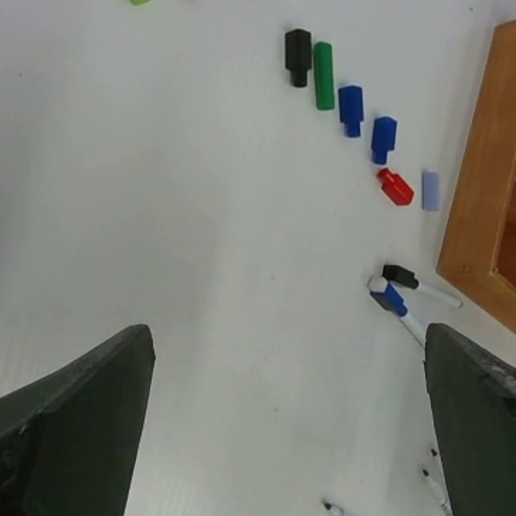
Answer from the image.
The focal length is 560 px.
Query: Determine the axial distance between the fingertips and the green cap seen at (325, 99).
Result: 22.8 cm
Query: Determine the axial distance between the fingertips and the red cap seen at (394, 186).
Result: 21.8 cm
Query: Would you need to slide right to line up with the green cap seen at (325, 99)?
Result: Yes
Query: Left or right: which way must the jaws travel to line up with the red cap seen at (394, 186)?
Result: Right
